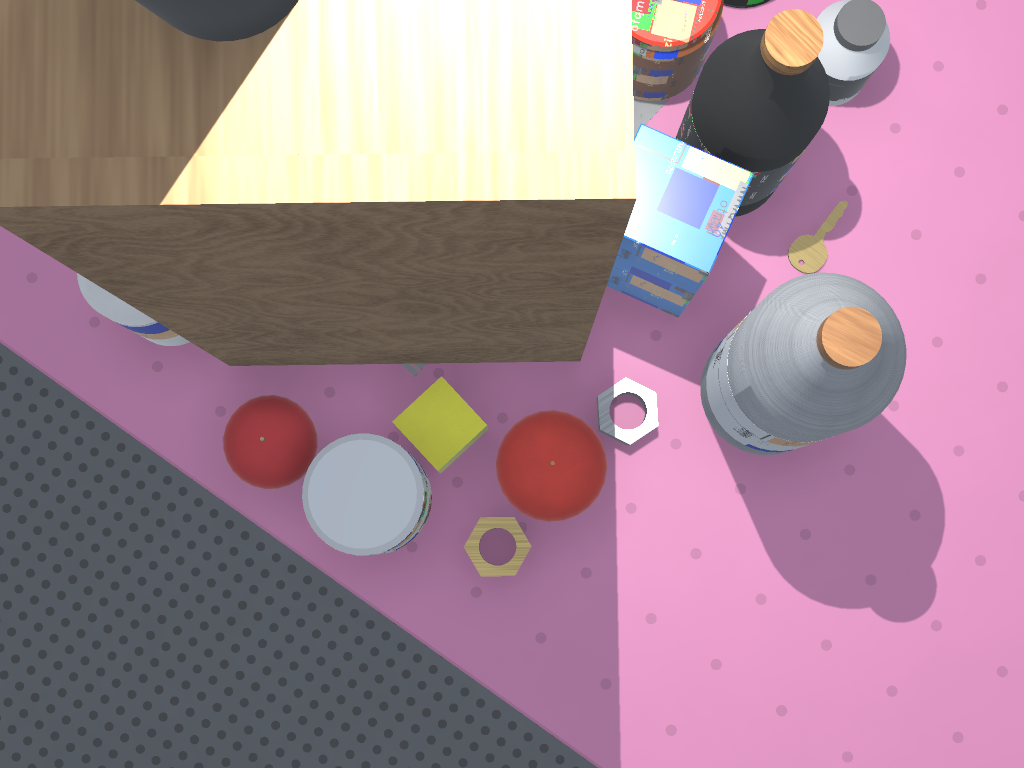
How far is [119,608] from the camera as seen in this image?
1968mm

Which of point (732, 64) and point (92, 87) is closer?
point (92, 87)

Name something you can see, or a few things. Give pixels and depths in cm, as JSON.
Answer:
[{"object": "bottle", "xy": [852, 46], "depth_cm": 111.3}, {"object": "key", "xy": [814, 244], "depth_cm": 120.9}]

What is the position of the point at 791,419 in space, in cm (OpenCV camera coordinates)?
(15.0, 1.9, 96.4)

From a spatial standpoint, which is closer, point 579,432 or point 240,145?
point 240,145

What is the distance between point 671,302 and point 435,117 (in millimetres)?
540

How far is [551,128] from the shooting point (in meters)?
0.636

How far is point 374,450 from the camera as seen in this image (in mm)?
1091

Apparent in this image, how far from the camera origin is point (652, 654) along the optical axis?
3.899ft

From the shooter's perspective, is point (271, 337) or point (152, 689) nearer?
point (271, 337)

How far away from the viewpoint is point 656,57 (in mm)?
1109

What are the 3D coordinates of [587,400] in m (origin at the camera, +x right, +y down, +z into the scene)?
(0.050, 0.011, 1.203)

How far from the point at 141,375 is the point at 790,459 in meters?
0.437

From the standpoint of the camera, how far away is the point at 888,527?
3.922 ft

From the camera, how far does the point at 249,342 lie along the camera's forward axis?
1067 millimetres

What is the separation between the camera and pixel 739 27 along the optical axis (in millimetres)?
1225

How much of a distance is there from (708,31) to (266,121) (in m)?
0.530

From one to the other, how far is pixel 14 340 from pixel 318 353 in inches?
8.86
